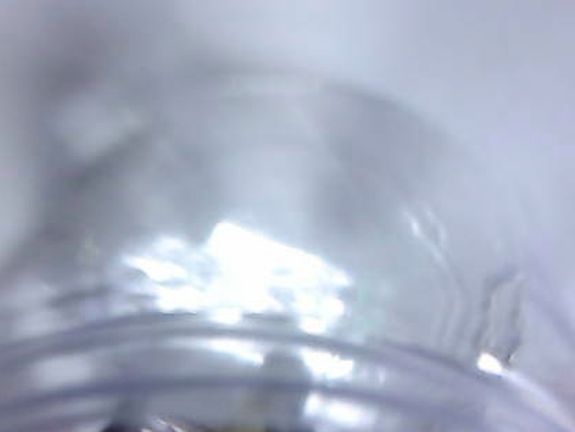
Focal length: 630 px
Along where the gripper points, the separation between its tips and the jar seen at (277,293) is 0.03 m.
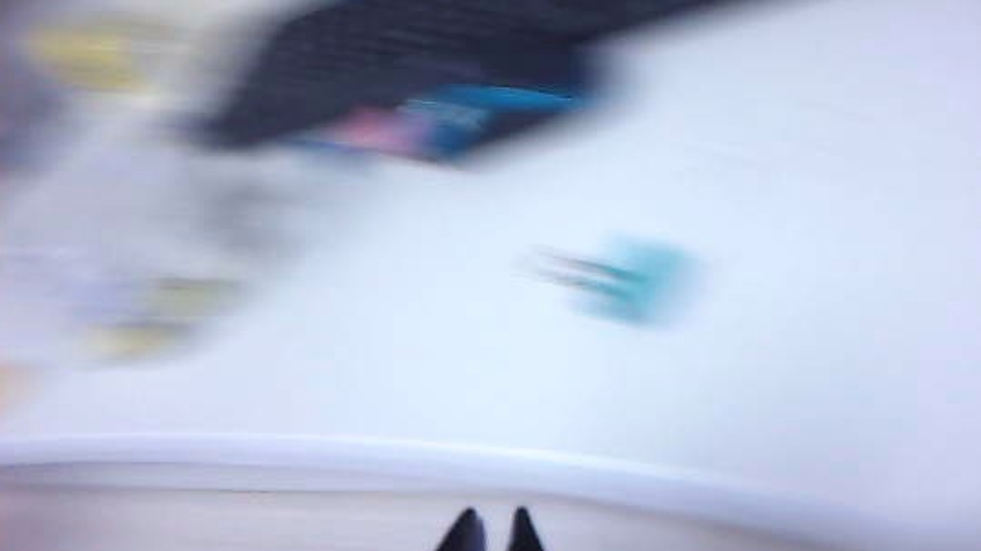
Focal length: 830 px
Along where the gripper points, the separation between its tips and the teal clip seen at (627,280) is 0.15 m.
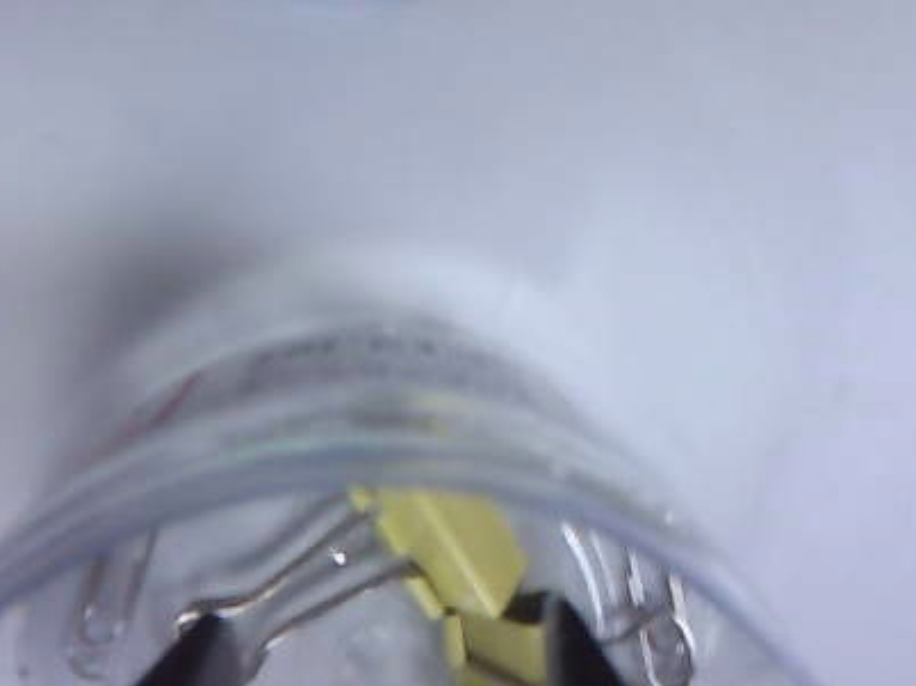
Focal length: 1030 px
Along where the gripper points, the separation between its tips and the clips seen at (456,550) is 0.04 m.
